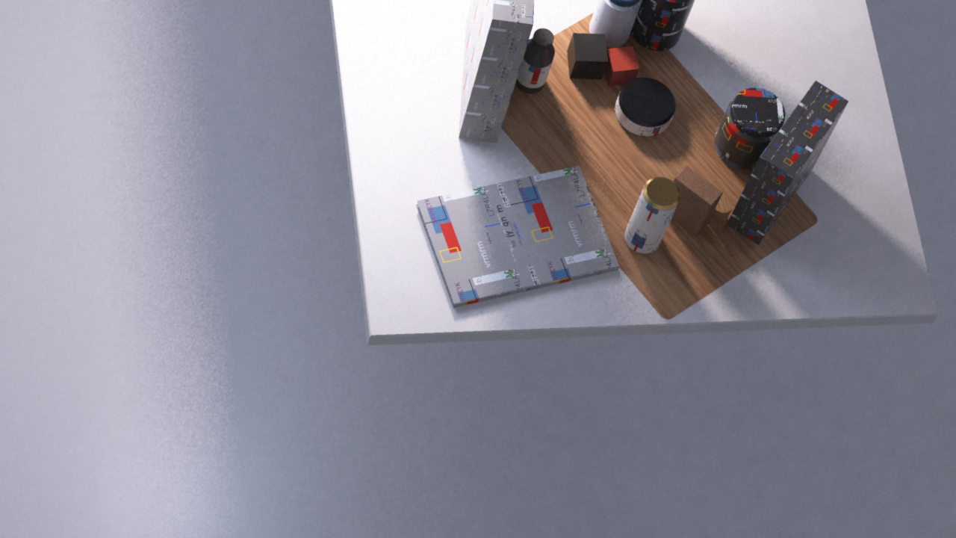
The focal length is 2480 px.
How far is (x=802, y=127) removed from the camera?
135.13 inches

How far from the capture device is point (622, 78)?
143.21 inches

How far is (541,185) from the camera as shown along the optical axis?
11.600ft

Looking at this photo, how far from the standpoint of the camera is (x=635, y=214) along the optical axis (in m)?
3.461

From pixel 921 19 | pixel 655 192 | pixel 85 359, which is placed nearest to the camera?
pixel 655 192

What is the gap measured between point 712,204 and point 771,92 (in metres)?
0.213

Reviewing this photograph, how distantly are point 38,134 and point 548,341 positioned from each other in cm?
96.3

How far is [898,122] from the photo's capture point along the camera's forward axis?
463.1 centimetres

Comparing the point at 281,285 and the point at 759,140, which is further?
the point at 281,285

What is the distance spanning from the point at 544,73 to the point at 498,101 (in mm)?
134

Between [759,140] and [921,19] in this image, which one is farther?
[921,19]

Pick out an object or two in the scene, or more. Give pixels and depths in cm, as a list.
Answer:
- book [517,236]: 348.9 cm
- cube [587,56]: 360.9 cm

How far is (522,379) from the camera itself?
167.46 inches

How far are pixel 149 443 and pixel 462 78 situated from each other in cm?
90.7

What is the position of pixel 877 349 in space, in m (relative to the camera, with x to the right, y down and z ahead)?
(0.709, 0.142, 4.391)

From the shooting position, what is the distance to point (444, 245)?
3.464 meters

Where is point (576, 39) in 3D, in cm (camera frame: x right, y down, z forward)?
(14.3, -33.4, 362.0)

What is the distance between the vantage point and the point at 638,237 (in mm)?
3484
